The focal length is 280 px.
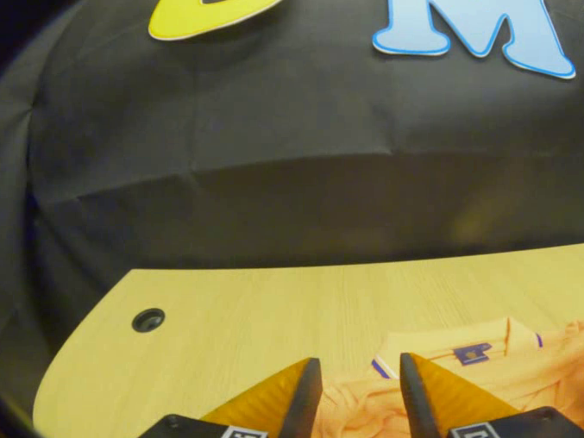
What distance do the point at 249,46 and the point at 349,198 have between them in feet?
1.171

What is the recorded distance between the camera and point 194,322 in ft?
1.116

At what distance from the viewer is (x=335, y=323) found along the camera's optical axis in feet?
0.974

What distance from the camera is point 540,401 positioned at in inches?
4.07

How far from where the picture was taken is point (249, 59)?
40.3 cm

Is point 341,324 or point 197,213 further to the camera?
point 197,213

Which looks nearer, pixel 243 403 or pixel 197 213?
pixel 243 403

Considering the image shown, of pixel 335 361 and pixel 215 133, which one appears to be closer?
pixel 335 361

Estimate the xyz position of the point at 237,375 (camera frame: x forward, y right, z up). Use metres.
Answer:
(0.241, -0.067, -0.179)

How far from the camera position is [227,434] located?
0.066 meters

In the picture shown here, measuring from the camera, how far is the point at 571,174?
0.287 m

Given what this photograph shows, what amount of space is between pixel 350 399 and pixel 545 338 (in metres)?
0.208

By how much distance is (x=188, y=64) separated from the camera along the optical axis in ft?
1.390

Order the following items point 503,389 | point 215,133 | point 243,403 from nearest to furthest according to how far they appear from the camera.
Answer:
point 243,403 → point 503,389 → point 215,133

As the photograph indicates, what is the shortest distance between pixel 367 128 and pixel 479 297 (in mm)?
314

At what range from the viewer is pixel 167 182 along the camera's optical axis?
0.476 meters

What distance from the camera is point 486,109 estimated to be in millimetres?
312

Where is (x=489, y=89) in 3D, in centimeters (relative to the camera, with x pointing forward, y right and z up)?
(30.2, 28.5, 24.2)

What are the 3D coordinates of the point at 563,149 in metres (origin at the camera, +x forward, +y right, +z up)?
(0.281, 0.440, 0.153)

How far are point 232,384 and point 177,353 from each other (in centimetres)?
9.7

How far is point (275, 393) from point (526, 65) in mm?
581

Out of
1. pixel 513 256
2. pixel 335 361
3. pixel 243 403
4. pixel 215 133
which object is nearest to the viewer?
pixel 243 403

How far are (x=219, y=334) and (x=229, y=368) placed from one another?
0.210 feet
